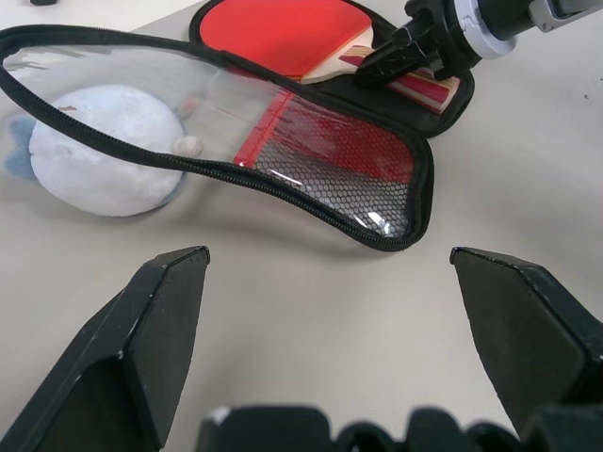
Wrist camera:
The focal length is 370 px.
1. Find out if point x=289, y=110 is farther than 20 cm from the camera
yes
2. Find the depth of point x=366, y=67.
29.4 cm
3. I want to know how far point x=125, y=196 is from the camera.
21.0 cm
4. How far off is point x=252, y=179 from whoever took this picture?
19.0 cm
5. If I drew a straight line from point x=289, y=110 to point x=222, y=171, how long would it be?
9.9 cm
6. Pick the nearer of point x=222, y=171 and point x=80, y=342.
point x=80, y=342
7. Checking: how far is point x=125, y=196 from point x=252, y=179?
7.7 cm
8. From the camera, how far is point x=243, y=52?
31.9 cm
